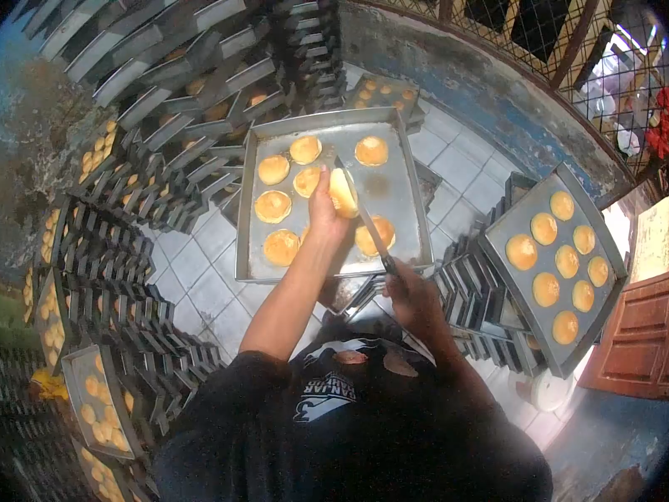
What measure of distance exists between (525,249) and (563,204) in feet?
0.720

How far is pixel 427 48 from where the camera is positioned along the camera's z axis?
121.3cm

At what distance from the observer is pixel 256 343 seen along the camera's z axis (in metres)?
0.377

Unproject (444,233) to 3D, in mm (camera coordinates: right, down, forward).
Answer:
(681, -104, 1479)

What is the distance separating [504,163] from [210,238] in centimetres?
218.8

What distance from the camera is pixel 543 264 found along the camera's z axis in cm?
50.5

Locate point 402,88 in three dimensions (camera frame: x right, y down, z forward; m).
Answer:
(0.507, -1.181, 1.557)

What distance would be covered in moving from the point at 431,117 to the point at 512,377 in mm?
1851

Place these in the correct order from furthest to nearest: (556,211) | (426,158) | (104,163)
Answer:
1. (426,158)
2. (104,163)
3. (556,211)

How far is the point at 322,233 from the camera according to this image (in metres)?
0.444

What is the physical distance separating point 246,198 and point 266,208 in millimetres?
71

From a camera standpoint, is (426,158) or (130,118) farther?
(426,158)

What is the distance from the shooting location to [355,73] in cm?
184.1

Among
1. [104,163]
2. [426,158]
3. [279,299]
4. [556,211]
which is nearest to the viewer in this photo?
[279,299]

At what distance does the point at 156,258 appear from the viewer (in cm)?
169.8

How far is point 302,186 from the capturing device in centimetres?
63.4

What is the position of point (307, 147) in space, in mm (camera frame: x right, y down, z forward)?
(-72, -280, 653)

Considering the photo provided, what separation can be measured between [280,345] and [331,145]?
0.550m

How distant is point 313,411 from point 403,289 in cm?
24.1

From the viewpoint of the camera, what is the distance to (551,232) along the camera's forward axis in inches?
19.63

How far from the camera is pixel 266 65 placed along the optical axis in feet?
1.914

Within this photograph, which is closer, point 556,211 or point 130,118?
point 130,118
